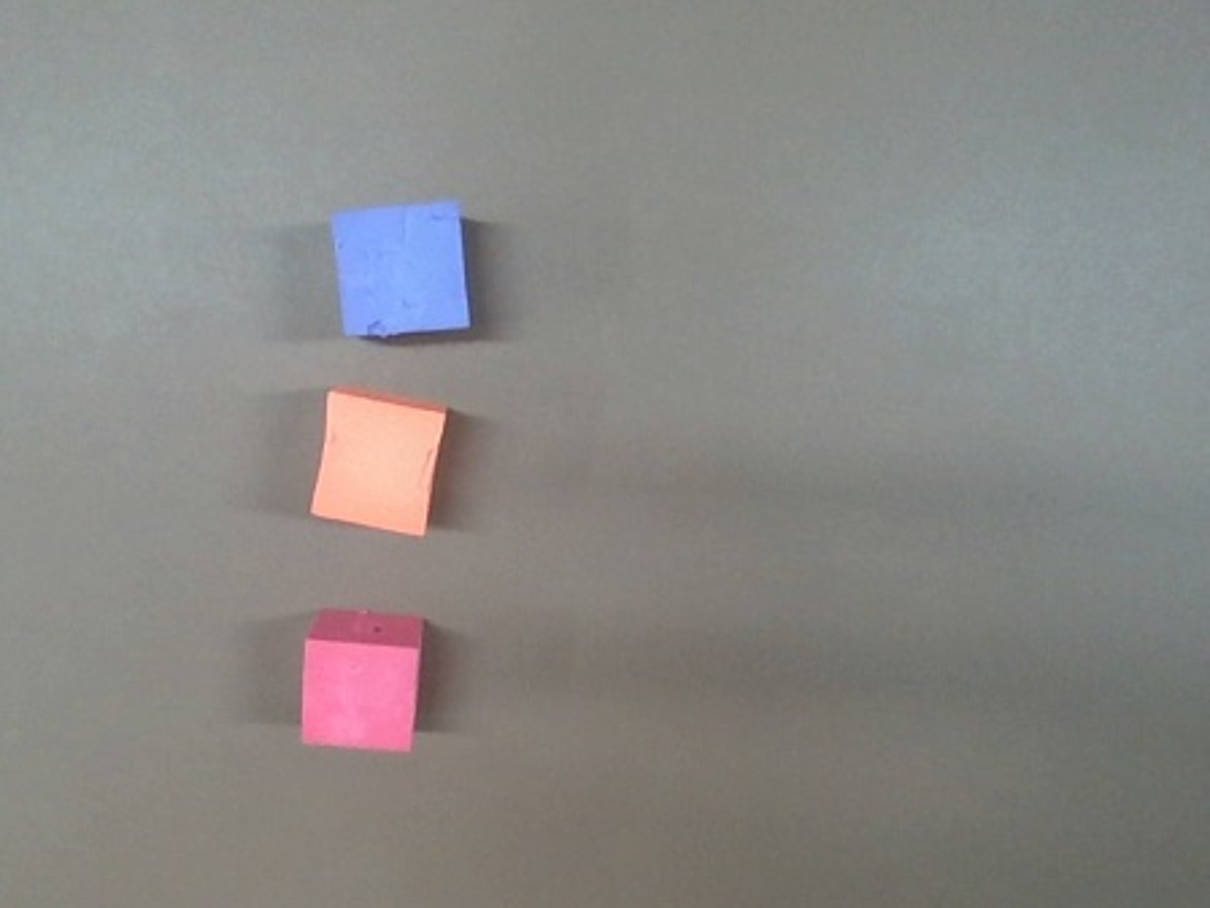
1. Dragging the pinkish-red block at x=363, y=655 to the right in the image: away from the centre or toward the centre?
Toward the centre.
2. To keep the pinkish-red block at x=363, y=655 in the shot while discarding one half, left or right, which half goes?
Right.
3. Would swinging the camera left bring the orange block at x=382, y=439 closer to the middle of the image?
Yes.
